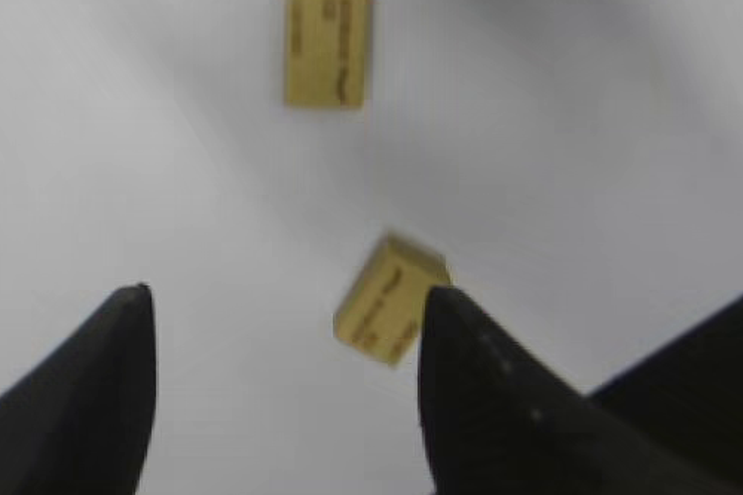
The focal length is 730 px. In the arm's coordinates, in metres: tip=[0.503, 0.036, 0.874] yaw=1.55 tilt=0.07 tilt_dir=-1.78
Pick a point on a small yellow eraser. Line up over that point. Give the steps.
Small yellow eraser: at (326, 11)
Going straight down, the gripper lands at: (303, 148)
Error right in the image ≈ 0.005 m
Error up in the image ≈ 0.041 m
Image right, in the arm's axes = (cos(yaw), sin(yaw)) = (cos(1.55), sin(1.55)) = (0.021, 1.000)
Image up, in the arm's axes = (-sin(yaw), cos(yaw)) = (-1.000, 0.021)
Move = error right × image right + error up × image up = 0.005 × (0.021, 1.000) + 0.041 × (-1.000, 0.021) = (-0.041, 0.006) m
Goal = tip + move = (0.503, 0.036) + (-0.041, 0.006) = (0.462, 0.042) m
Length of the move = √((-0.041)² + 0.006²) = 0.041 m
Lined up before moving (within 0.02 m)? 0.041 ≥ 0.02, so no
